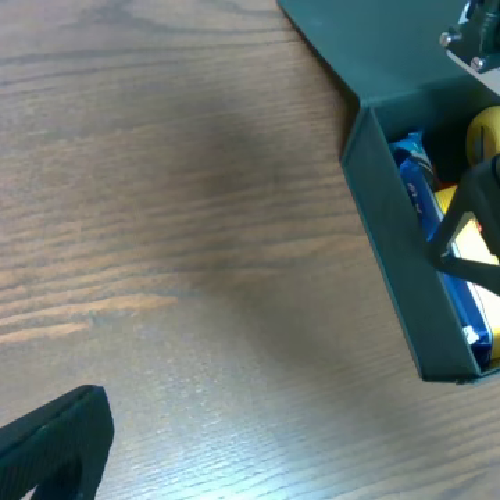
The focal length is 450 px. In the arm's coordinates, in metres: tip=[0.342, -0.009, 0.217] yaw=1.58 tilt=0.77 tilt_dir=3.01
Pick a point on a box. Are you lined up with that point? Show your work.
Box: at (371, 36)
Spot straight below the gripper: (269, 398)
Gap right in the image ~ 0.066 m
Gap up in the image ~ 0.266 m
Image right, in the arm's axes = (cos(yaw), sin(yaw)) = (cos(1.58), sin(1.58)) = (-0.009, 1.000)
Image up, in the arm's axes = (-sin(yaw), cos(yaw)) = (-1.000, -0.009)
Move = gap right * image right + gap up * image up = 0.066 * (-0.009, 1.000) + 0.266 * (-1.000, -0.009) = (-0.267, 0.064) m
Target = tip + move = (0.342, -0.009) + (-0.267, 0.064) = (0.075, 0.055) m
Length of the move = sqrt((-0.267)**2 + 0.064**2) = 0.275 m
Lined up (within 0.02 m)? 0.275 >= 0.02, so no
